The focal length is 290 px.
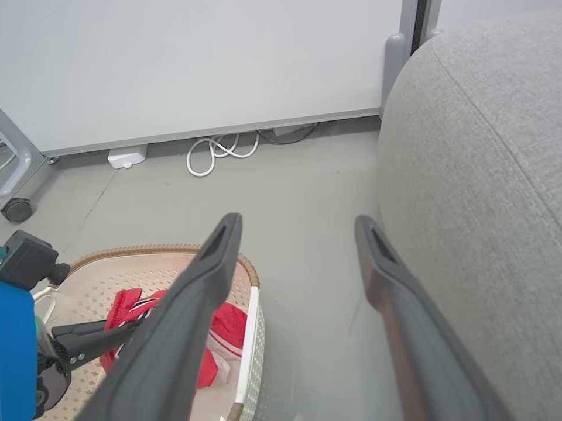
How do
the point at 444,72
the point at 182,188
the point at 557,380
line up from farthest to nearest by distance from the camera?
the point at 182,188, the point at 444,72, the point at 557,380

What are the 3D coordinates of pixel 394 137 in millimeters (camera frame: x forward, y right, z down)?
(324, 133, -86)

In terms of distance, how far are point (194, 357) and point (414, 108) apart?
0.293 m

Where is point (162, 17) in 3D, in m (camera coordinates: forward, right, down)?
(0.548, -0.228, -0.372)

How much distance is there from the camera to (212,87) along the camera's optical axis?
0.656 meters

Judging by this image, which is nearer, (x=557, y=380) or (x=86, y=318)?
(x=557, y=380)

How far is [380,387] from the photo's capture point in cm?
37.8

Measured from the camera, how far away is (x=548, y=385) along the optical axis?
0.372 ft

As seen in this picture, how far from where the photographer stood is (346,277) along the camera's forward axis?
0.495 m

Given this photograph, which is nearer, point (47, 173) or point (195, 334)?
point (195, 334)

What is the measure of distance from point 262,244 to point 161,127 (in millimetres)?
422

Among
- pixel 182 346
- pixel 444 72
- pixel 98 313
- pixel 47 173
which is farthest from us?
pixel 47 173

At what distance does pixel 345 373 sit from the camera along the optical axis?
0.398 metres

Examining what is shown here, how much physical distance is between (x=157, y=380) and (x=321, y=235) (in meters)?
0.515

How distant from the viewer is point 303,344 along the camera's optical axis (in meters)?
0.435

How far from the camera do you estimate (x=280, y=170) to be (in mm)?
711

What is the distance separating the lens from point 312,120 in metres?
0.711

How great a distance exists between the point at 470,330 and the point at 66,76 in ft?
2.789

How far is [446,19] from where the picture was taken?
52.6 centimetres

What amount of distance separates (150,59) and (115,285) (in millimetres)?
466

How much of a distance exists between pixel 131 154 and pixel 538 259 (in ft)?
2.934

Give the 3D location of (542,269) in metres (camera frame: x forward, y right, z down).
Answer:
(0.128, 0.129, 0.029)

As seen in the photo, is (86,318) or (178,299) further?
(86,318)
